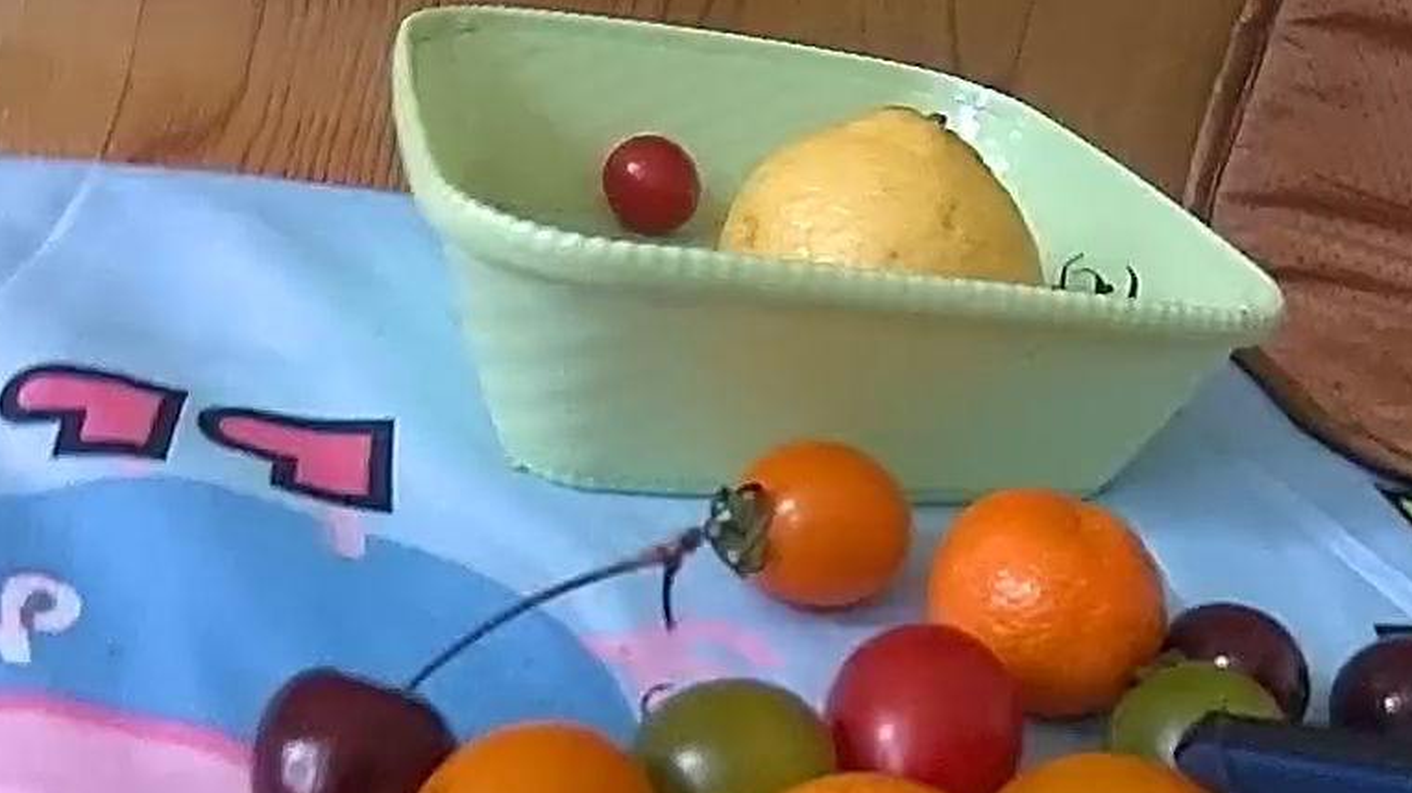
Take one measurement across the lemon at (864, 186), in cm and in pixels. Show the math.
Real size ≈ 5.4 cm
Endpoints: (747, 174), (1015, 203)
Apparent size = √((1015 - 747)² + (203 - 174)²) = 270 px
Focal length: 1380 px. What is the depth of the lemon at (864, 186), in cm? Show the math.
Distance = focal length · real size / apparent size = 1380 · 5.4 / 270 = 27.6 cm
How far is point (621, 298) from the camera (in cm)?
21.0
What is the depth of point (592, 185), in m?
0.352
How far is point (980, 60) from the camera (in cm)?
41.1
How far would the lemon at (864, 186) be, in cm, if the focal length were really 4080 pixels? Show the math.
Distance = focal length · real size / apparent size = 4080 · 5.4 / 270 = 81.6 cm
